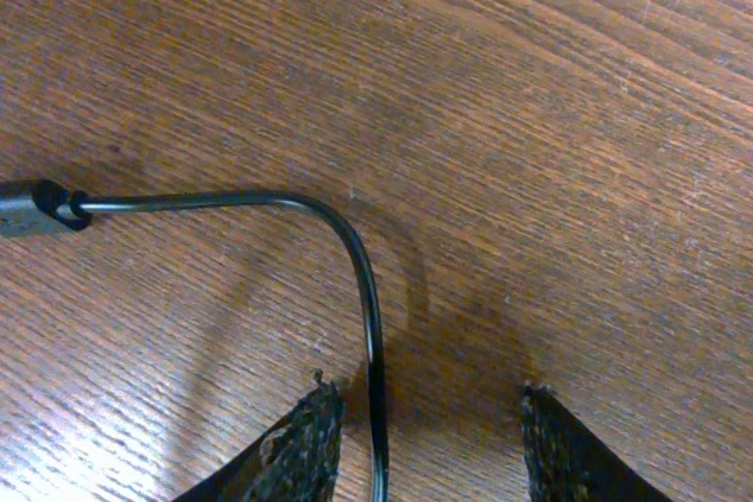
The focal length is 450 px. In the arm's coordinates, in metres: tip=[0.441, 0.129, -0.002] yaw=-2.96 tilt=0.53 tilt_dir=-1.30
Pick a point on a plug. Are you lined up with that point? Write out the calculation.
Plug: at (36, 207)
Going straight down, the gripper lands at: (438, 403)
Error right in the picture: about -0.088 m
Error up in the picture: about 0.043 m
Picture right, in the arm's axes = (cos(yaw), sin(yaw)) = (cos(-2.96), sin(-2.96)) = (-0.984, -0.181)
Picture up, in the arm's axes = (-sin(yaw), cos(yaw)) = (0.181, -0.984)
Move = error right * picture right + error up * picture up = -0.088 * (-0.984, -0.181) + 0.043 * (0.181, -0.984) = (0.094, -0.026) m
New position = tip + move = (0.441, 0.129) + (0.094, -0.026) = (0.535, 0.103) m
Distance to move = sqrt(0.094^2 + (-0.026)^2) = 0.098 m
Lined up (within 0.02 m)? 0.098 >= 0.02, so no
